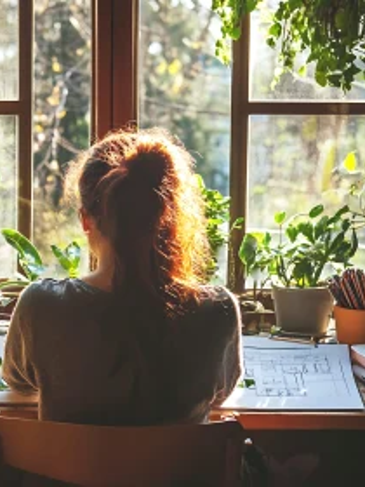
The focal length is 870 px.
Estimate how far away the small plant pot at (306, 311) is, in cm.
233.8
